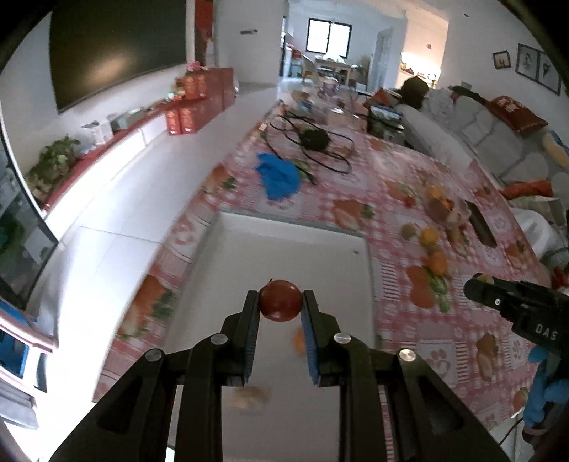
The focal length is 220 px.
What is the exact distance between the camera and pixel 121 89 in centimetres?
115.6

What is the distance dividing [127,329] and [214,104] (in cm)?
252.5

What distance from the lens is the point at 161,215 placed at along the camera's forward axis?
1.070 meters

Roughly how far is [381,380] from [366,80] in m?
6.387

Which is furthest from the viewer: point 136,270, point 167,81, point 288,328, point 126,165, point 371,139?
point 167,81

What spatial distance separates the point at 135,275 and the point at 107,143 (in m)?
1.108

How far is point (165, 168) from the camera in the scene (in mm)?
1378

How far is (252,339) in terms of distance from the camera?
0.084 meters

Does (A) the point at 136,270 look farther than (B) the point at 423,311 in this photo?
Yes

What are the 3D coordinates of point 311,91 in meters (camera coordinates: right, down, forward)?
(0.183, -0.856, 1.013)

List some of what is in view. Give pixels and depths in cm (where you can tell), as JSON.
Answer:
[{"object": "sofa", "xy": [498, 149]}, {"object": "white rectangular tray", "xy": [285, 242], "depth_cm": 30.2}, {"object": "small dark red fruit", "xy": [280, 300], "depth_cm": 10.8}]

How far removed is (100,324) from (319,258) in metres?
0.953

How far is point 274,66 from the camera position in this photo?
3.369 metres

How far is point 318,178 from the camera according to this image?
1.376 ft

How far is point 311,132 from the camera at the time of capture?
18.79 inches

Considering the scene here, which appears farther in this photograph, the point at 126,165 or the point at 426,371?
the point at 126,165

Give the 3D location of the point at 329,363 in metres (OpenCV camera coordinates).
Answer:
(0.017, 0.042, 0.067)

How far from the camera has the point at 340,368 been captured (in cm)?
6.5
